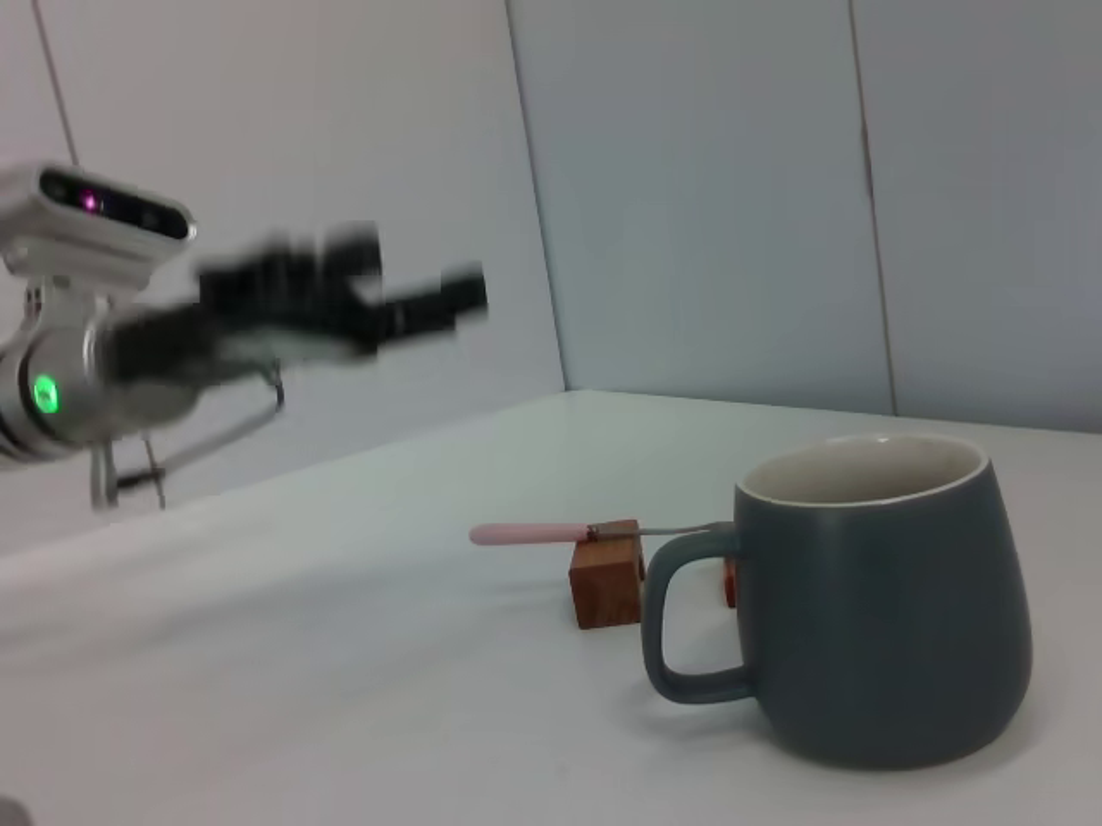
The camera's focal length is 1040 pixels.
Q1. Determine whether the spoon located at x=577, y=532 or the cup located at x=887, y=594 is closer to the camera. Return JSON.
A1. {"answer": "cup"}

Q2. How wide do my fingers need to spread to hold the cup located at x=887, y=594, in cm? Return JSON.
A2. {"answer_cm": 12.0}

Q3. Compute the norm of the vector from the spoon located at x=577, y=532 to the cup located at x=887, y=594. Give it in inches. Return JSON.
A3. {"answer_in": 8.2}

